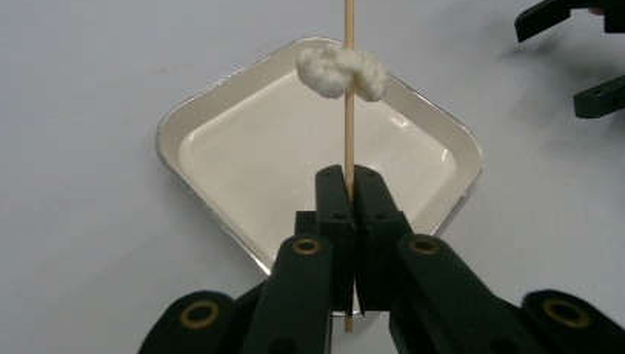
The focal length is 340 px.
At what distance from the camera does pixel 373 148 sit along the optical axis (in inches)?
8.37

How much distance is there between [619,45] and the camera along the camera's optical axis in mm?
322

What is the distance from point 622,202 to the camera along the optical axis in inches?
8.61

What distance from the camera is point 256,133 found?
207 mm

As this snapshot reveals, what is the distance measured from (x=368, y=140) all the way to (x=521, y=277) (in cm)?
11.5

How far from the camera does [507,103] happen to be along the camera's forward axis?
0.844 feet

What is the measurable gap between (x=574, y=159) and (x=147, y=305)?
282 mm

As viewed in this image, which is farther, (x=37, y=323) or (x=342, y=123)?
(x=342, y=123)

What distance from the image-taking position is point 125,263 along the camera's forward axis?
159 mm

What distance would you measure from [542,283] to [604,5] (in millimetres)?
210

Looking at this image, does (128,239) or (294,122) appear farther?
(294,122)

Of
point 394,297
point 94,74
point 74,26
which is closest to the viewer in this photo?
point 394,297

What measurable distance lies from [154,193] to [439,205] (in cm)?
16.0

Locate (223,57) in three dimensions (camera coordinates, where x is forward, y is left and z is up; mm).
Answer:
(242, 65, 87)

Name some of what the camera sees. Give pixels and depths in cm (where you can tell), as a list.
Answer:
- skewer (350, 119)
- tray (217, 114): 20.9 cm

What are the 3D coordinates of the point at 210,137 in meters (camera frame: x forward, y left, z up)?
(0.201, 0.062, 0.024)

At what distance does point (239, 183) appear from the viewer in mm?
187

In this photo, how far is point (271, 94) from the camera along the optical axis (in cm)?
22.5
